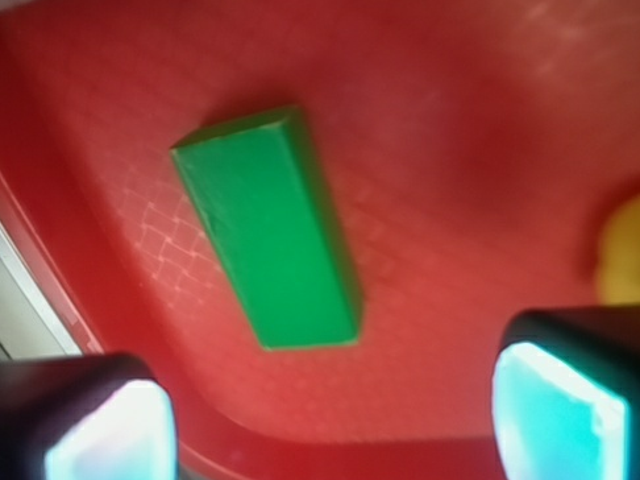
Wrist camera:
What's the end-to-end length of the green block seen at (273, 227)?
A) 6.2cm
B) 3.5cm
A)
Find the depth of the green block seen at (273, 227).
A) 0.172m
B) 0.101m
B)
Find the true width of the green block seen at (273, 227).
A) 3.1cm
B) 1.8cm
A)
